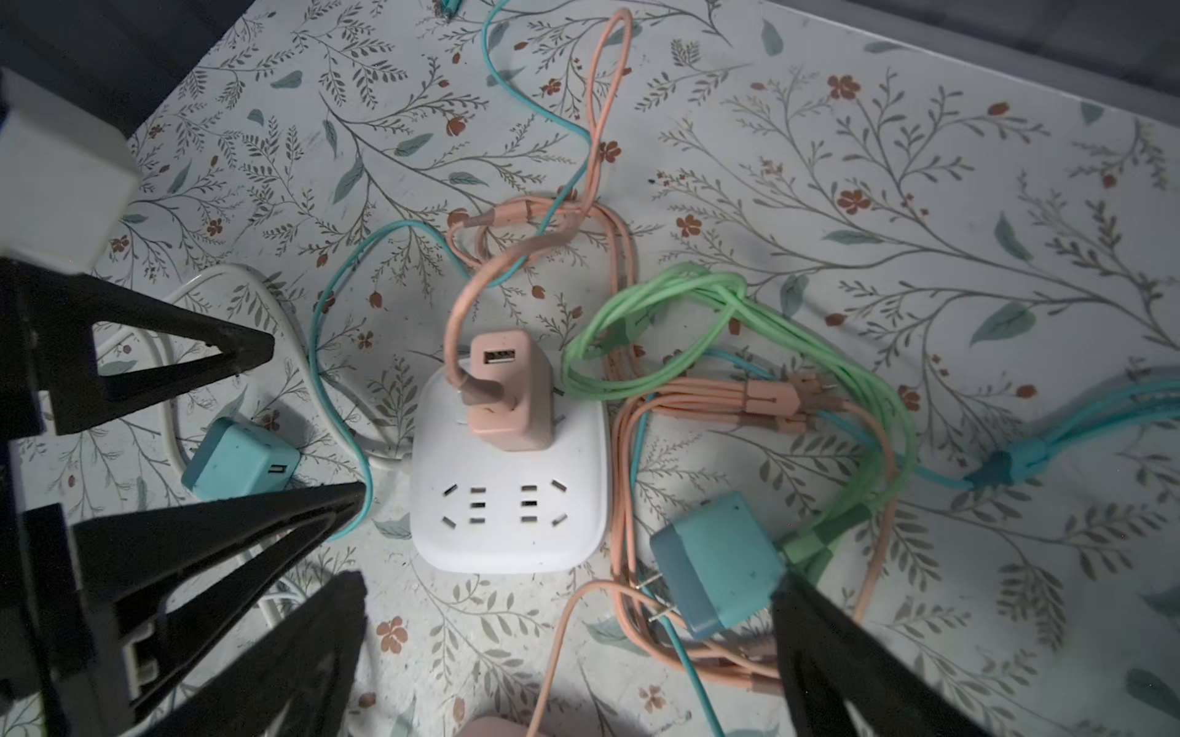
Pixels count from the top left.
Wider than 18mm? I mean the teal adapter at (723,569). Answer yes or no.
yes

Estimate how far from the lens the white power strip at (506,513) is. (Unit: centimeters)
about 19.2cm

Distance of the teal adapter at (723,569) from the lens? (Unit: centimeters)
about 16.9cm

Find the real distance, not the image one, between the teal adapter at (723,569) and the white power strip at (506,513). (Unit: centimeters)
about 9.6cm

